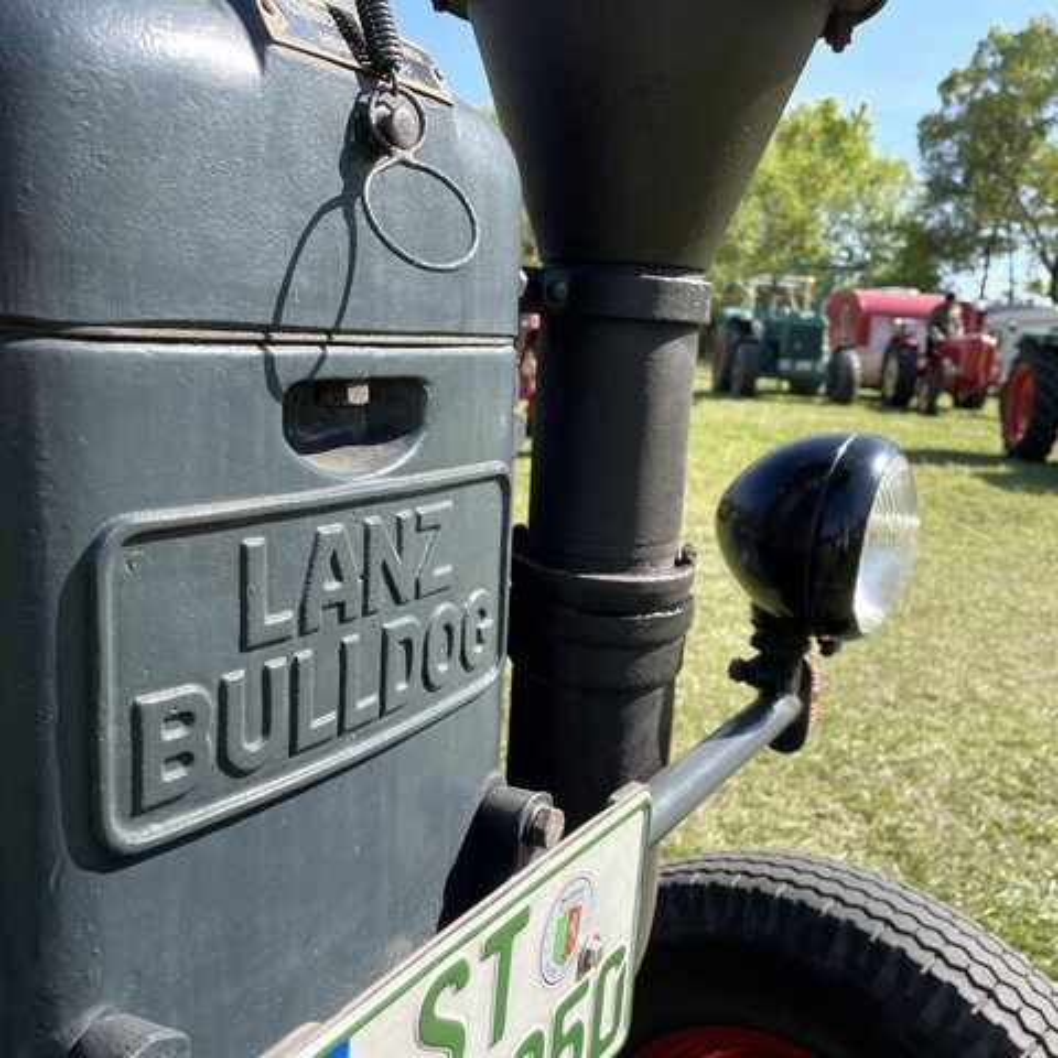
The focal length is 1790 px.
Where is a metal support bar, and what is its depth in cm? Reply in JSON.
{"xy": [717, 761], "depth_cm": 146.0}
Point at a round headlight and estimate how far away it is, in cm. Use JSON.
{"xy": [823, 532], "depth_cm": 149.0}
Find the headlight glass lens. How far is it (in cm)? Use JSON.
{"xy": [887, 547], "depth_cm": 152.1}
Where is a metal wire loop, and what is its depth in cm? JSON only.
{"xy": [444, 181], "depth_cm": 110.4}
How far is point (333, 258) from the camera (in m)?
1.057
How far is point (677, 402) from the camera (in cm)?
138.6
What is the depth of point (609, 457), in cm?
136.0
